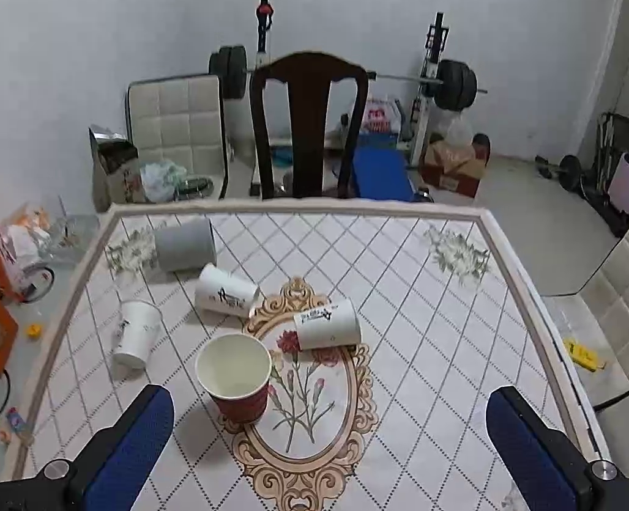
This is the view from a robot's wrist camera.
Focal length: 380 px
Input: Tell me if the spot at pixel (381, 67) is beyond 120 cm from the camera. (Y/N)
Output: Y
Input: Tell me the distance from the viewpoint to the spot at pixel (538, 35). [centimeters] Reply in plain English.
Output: 198 cm, roughly.
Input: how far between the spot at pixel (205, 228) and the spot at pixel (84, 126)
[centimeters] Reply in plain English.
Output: roughly 81 cm
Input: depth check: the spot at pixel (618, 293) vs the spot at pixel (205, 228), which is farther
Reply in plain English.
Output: The spot at pixel (618, 293) is the more distant one.
